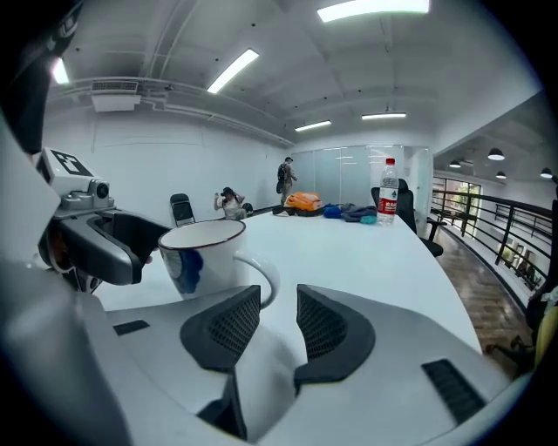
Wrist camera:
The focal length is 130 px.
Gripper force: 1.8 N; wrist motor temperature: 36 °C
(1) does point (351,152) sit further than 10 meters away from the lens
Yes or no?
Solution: no
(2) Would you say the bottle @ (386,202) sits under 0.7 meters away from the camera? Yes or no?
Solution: yes
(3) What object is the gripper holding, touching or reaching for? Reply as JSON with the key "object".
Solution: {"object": "white mug"}
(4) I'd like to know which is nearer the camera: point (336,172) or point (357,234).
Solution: point (357,234)
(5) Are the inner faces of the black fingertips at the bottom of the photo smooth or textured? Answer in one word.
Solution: Textured
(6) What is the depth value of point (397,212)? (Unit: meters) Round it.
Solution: about 1.1 meters
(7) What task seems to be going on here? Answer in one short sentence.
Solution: Two grippers seem to be handling a white mug at a table.
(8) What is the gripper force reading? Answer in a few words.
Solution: 1.8 N
